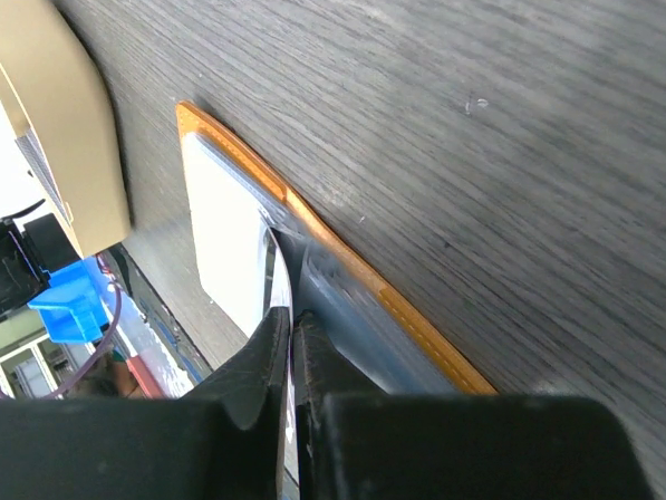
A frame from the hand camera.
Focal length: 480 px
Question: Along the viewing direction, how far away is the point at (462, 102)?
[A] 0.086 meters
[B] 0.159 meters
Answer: A

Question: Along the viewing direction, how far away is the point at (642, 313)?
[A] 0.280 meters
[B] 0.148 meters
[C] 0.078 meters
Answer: C

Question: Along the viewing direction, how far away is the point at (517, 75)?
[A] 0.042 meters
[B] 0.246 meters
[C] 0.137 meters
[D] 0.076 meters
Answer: D

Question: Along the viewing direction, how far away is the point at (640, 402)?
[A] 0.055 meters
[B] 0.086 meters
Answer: B

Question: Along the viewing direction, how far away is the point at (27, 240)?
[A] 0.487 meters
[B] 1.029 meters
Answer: A

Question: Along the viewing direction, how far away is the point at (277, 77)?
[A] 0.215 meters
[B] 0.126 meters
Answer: B

